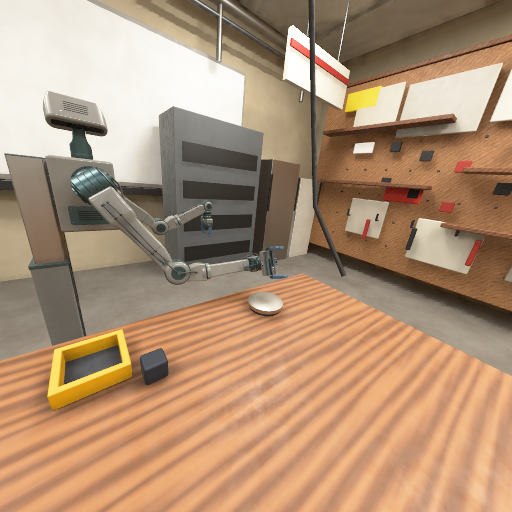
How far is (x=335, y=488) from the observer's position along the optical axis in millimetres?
391

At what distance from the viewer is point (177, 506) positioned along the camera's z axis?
350mm

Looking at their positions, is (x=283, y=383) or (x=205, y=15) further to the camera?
(x=205, y=15)

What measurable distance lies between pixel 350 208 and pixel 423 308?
5.720 ft

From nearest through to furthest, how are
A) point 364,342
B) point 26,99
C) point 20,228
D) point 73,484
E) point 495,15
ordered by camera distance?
point 73,484 → point 364,342 → point 26,99 → point 20,228 → point 495,15

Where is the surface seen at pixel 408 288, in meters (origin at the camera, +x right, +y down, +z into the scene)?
(2.353, 0.502, 3.177)

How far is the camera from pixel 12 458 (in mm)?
386

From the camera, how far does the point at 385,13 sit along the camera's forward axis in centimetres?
276.5

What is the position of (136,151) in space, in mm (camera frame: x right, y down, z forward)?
(-1463, -1279, 2520)

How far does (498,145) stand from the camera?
2.167 m

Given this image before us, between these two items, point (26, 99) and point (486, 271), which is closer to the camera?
point (26, 99)

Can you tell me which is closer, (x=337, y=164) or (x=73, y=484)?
(x=73, y=484)

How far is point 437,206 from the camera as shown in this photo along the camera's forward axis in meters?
2.612

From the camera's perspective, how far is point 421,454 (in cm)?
45.6

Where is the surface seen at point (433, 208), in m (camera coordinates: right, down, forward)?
(2.280, -0.610, 2.645)

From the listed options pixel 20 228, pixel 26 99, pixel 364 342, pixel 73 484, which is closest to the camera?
pixel 73 484

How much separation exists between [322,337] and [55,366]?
0.802 metres

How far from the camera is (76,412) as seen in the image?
468 millimetres

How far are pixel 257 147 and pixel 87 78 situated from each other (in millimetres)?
1897

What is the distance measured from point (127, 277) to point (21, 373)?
235.3 centimetres

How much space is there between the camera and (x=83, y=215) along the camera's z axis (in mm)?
797

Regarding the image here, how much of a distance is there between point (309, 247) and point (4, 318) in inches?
182.38

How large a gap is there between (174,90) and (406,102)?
9.665 feet
